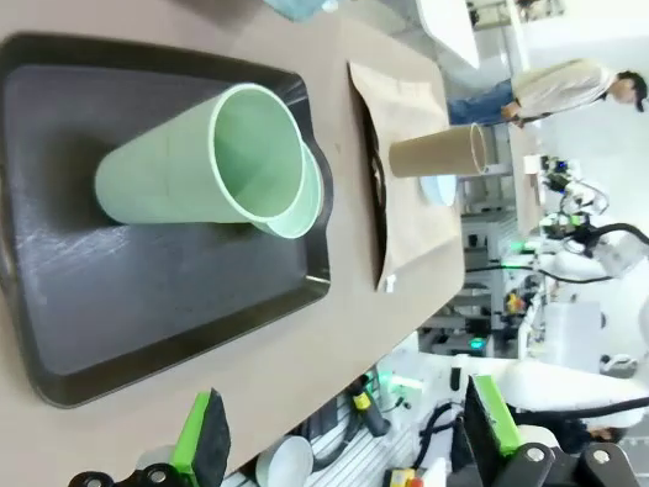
From the lens, the dark tray at (x=167, y=297) is about 0.394 m away.
Measured from the camera, the spot at (x=259, y=434) is 0.496 m away.
Measured from the camera, the spot at (x=12, y=160) is 0.274 m away.
Checking the spot at (x=251, y=284) against the spot at (x=124, y=226), the farther from the camera turns out to be the spot at (x=251, y=284).
Going straight from the dark tray at (x=167, y=297) to the spot at (x=259, y=434) covers 0.215 m.
From the lens, the spot at (x=632, y=295) is about 3.696 m away.
The spot at (x=98, y=49) is at a depth of 0.318 m.
In the real scene, the spot at (x=12, y=160) and the spot at (x=627, y=167) are separated by 5.055 m, point to point.
